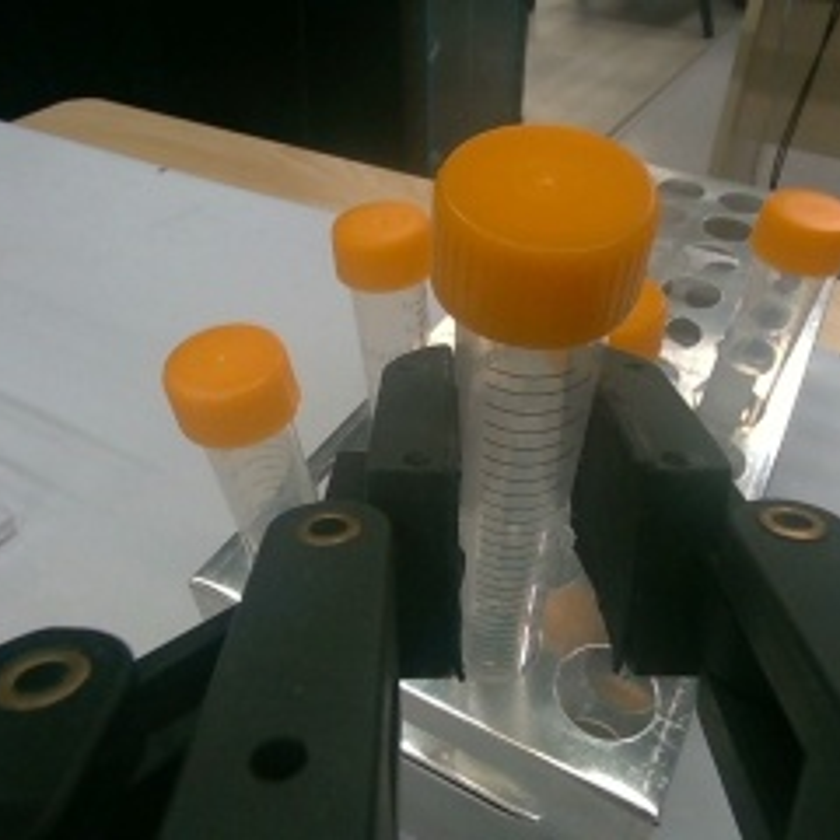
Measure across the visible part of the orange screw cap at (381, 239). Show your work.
Real size ≈ 1.9 cm
Endpoints: (381, 204), (381, 292)
Apparent size = 292 - 204 = 88 px
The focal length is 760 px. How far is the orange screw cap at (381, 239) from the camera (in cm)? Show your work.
Depth = focal length × real size / apparent size = 760 × 1.9 / 88 = 16.4 cm
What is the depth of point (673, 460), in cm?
7.9
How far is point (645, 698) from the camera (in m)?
0.137
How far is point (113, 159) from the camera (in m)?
0.477
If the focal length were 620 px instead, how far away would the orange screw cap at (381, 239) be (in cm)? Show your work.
Depth = focal length × real size / apparent size = 620 × 1.9 / 88 = 13.4 cm
